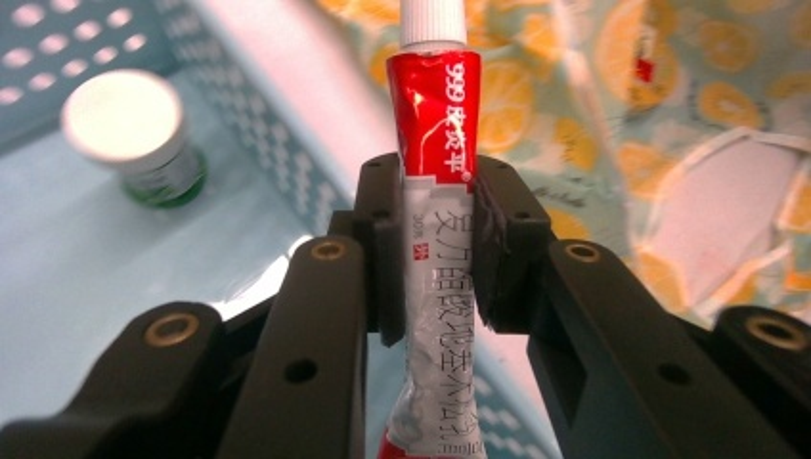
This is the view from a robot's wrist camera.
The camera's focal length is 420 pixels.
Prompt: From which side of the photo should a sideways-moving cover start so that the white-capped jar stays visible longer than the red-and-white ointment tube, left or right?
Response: Right

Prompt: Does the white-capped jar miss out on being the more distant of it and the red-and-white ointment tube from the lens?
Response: No

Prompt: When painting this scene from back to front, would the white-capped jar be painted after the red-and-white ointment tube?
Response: No

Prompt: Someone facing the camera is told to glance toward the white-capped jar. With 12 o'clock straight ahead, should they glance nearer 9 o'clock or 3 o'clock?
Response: 3 o'clock

